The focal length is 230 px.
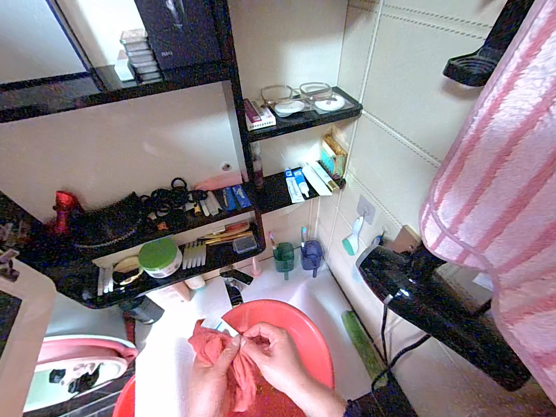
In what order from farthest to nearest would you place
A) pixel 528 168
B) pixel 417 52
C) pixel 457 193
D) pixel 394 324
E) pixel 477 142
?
pixel 394 324
pixel 417 52
pixel 457 193
pixel 477 142
pixel 528 168

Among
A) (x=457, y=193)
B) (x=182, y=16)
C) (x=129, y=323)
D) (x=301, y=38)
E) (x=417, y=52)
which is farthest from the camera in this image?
(x=129, y=323)

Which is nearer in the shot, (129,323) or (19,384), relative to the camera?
(19,384)

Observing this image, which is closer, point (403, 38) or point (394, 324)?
point (403, 38)

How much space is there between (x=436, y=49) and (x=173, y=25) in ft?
1.093

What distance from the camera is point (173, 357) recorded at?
0.797 meters

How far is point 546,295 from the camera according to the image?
15.8 cm

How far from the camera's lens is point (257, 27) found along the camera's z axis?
1.518 feet

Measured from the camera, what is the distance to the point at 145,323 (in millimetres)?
791

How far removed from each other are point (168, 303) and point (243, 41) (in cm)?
82.9

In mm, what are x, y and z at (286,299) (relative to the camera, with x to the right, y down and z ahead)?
(31, 352, 912)

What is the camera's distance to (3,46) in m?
0.287

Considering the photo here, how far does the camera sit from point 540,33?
145 mm

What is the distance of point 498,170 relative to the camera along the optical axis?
0.607ft

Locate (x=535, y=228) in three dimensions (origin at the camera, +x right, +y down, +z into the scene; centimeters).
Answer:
(19.9, 1.6, 18.1)

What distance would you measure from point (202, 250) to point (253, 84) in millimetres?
452

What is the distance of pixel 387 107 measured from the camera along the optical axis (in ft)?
1.329

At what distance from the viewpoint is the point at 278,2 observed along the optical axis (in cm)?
43.9

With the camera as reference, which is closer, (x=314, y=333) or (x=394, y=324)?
(x=394, y=324)

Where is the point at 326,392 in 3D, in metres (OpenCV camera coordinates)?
(0.072, 0.273, 0.348)

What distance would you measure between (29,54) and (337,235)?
0.754m

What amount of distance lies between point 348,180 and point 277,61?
312 millimetres

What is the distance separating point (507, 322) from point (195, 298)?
88.2cm
